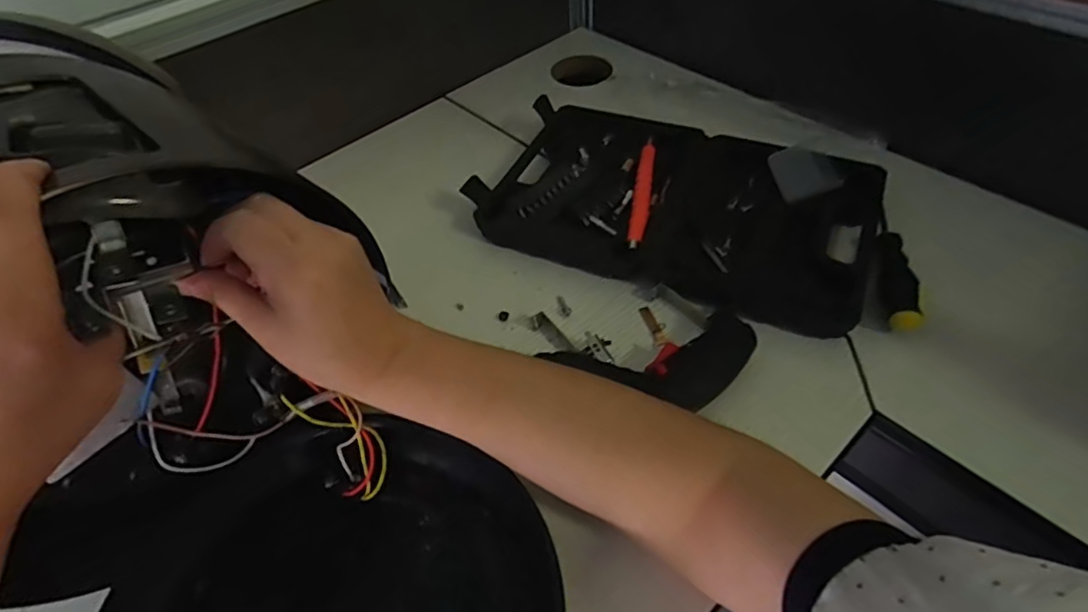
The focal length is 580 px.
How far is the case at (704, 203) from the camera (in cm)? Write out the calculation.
Edges: (471, 176), (873, 262)
Physical span ≈ 39.0 cm
Span in pixels = √((873 - 471)² + (262 - 176)²) = 411 px
Depth = focal length × physical span / span in pixels = 580 × 39.0 / 411 = 55.0 cm
